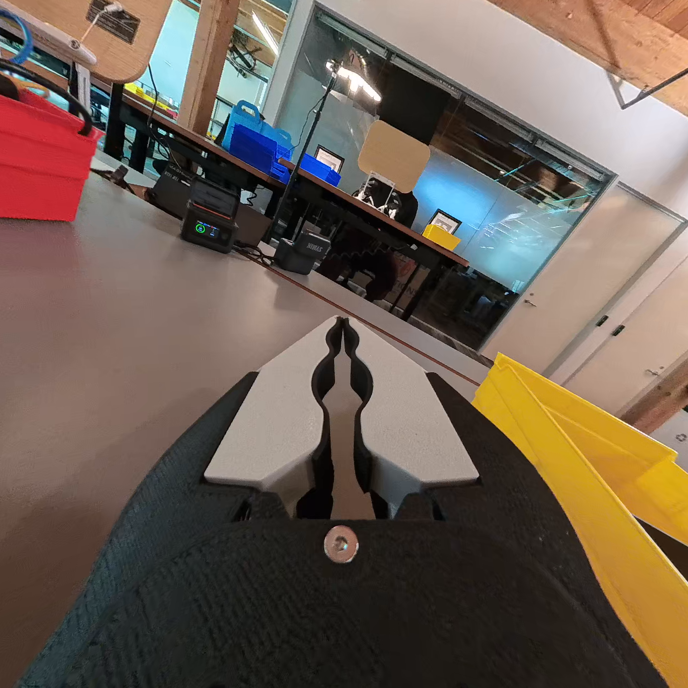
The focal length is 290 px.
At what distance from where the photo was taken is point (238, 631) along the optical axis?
0.134 ft

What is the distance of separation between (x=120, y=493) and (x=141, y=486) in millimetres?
99

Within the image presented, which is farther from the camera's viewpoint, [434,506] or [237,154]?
[237,154]

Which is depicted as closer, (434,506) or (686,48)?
(434,506)

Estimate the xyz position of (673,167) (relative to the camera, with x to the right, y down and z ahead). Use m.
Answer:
(3.436, -1.839, 3.013)

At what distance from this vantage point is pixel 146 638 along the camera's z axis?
0.040 m

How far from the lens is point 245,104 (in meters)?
1.882

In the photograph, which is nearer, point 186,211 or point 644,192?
point 186,211

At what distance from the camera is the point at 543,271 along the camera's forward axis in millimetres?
3506

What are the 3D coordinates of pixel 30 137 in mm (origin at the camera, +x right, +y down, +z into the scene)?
(-271, -179, 250)

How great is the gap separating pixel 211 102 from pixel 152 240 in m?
2.920

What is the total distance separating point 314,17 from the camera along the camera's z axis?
312.1 cm

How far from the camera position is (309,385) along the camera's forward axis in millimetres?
91

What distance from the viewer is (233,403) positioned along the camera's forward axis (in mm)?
84

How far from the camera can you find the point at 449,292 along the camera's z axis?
3.893m

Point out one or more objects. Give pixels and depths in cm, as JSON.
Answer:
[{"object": "yellow bin", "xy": [581, 484], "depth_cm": 15.1}]

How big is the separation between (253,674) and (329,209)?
5.976 ft

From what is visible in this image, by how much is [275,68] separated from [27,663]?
14.968ft
